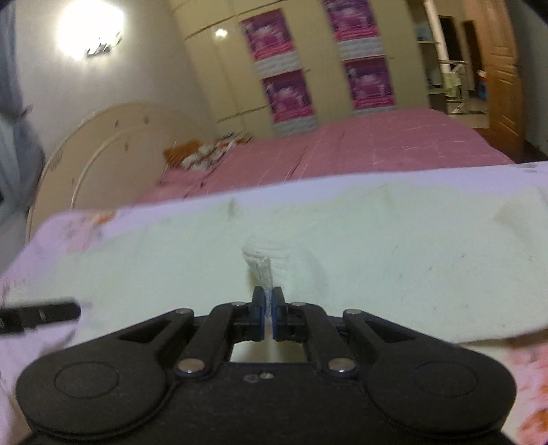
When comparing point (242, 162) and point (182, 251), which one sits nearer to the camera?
point (182, 251)

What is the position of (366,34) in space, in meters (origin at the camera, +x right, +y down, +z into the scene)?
(0.822, -1.684, 1.526)

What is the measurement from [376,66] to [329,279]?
7.522 feet

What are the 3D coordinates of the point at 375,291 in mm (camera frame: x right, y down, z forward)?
(79, 42, 172)

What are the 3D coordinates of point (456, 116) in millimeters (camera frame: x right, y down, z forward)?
(2868, -1805, 2783)

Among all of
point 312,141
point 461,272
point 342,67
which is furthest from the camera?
point 342,67

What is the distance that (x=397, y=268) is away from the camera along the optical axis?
0.589 ft

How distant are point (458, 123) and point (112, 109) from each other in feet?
6.69

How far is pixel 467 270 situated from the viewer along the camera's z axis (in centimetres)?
14.7

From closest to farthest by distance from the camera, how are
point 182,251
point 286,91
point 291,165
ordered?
point 182,251 < point 291,165 < point 286,91

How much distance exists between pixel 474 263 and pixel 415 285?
2.19 inches

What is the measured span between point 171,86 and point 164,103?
0.21m

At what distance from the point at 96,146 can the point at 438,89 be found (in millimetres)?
2950

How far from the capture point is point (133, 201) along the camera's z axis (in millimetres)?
1349

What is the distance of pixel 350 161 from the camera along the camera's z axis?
0.98 meters

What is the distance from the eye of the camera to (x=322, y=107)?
205.1cm

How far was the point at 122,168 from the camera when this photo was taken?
128.4cm

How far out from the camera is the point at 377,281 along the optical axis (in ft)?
0.59

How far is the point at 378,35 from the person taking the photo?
149.8cm

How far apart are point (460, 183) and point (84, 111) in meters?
1.66

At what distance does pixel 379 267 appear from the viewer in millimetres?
187

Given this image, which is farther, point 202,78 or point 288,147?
point 202,78

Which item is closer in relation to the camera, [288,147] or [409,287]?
[409,287]
